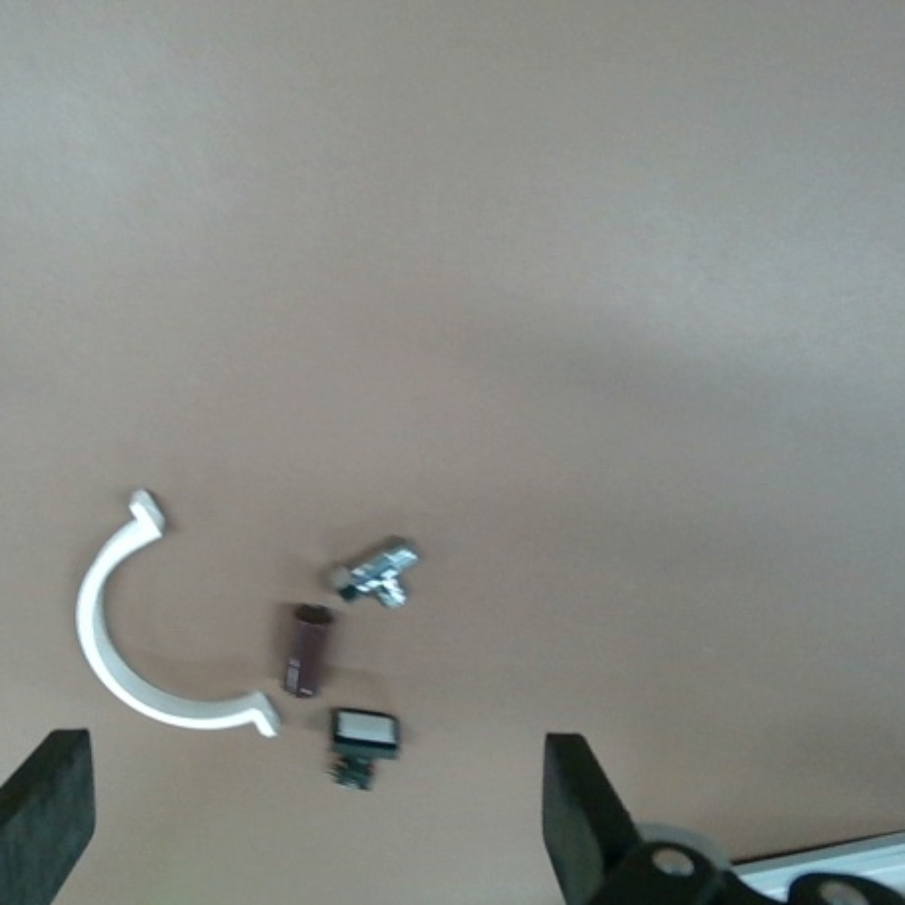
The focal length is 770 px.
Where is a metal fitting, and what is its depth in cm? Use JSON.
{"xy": [374, 571], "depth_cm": 52.9}
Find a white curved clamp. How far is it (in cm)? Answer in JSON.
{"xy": [158, 705], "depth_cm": 55.3}
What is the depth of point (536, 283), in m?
0.493
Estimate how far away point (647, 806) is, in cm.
63.0
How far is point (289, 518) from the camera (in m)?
0.533
